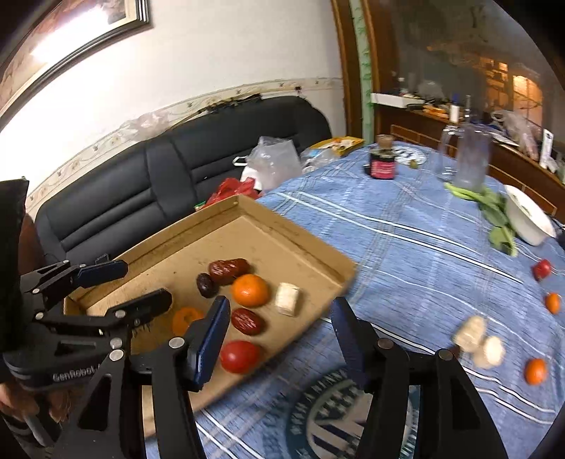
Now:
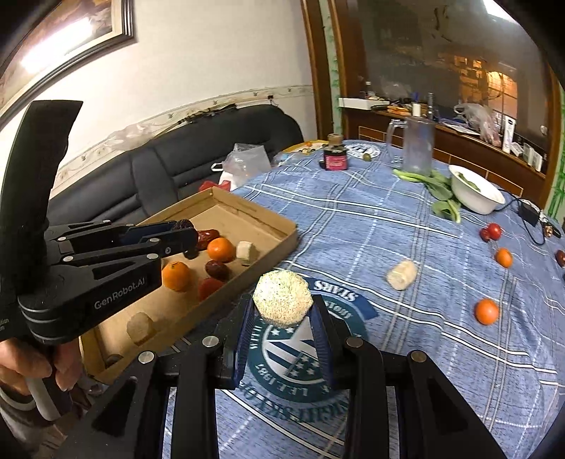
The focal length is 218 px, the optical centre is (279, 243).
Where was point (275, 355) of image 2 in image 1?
[323, 440]
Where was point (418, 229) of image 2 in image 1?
[484, 269]
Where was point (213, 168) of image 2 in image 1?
[235, 162]
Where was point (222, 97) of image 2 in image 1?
[246, 87]
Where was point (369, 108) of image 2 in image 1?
[405, 106]
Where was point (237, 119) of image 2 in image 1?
[262, 111]
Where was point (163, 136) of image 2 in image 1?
[181, 126]
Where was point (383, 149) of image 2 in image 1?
[428, 155]
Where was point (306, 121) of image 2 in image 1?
[334, 115]
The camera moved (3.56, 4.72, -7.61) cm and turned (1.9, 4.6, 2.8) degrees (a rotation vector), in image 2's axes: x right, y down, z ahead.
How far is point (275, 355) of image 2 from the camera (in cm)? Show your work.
Same point in image 1: (323, 440)
Lens distortion: too large to triangulate
Estimated depth: about 18.4 cm
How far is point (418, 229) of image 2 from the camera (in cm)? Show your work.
Same point in image 1: (484, 269)
Lens distortion: too large to triangulate
Estimated depth: about 27.4 cm
